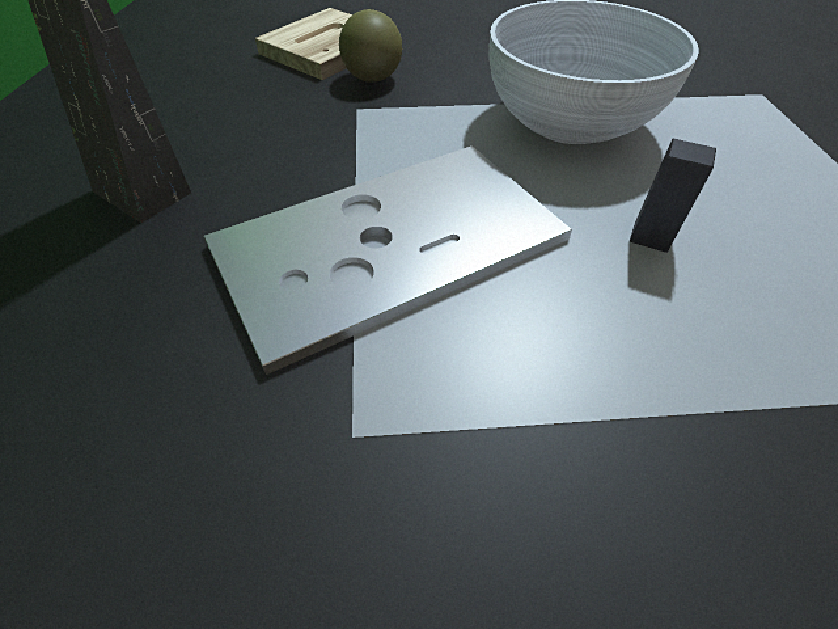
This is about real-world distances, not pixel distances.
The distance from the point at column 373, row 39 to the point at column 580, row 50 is 180 millimetres.
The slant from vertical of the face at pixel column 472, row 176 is 90°.
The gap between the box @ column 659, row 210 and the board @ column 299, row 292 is 38 millimetres.
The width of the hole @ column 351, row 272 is 26 millimetres.
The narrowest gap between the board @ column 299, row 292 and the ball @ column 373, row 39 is 127 millimetres.
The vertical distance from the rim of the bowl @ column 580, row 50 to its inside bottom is 60 millimetres.
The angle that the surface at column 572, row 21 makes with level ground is 83°.
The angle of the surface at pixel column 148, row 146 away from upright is 0°.
